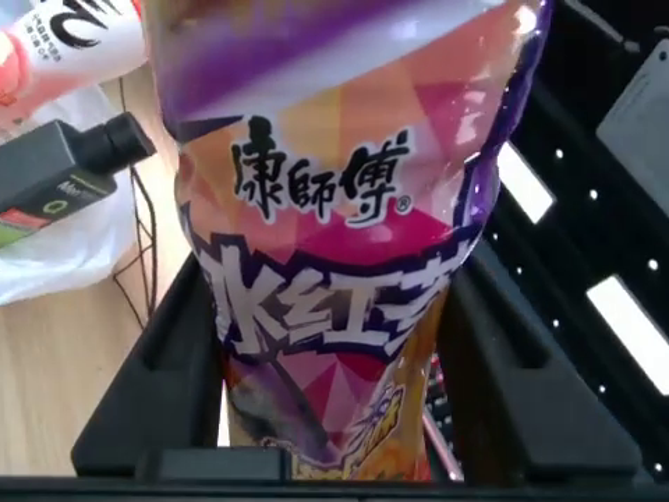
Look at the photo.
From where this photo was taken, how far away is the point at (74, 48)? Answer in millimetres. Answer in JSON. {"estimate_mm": 314}
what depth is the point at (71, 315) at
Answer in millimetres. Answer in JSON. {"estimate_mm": 370}
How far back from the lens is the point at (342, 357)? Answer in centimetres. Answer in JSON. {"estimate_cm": 8.5}
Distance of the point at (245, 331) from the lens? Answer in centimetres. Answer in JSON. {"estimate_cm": 8.4}
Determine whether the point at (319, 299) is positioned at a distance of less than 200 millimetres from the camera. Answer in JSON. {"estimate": true}
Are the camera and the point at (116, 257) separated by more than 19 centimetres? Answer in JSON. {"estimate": true}
